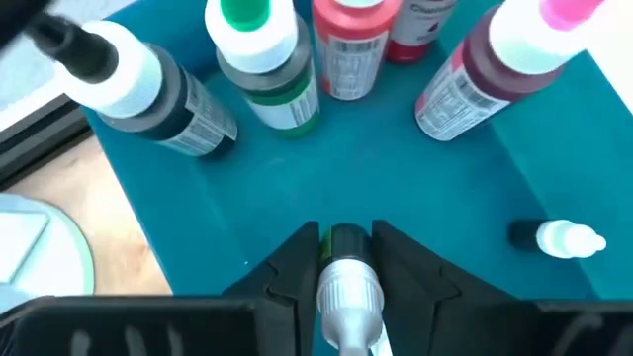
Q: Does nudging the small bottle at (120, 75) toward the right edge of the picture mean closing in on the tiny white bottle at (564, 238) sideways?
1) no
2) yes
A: 2
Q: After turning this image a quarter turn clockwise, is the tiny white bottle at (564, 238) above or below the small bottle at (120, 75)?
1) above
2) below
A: 2
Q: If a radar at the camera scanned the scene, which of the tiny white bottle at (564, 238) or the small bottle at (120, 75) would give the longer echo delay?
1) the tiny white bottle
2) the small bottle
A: 1
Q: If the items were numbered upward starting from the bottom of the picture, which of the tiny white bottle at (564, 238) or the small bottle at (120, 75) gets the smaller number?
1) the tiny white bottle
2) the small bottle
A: 1
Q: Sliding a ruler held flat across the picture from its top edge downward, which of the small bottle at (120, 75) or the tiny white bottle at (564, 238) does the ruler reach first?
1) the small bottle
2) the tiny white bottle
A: 1
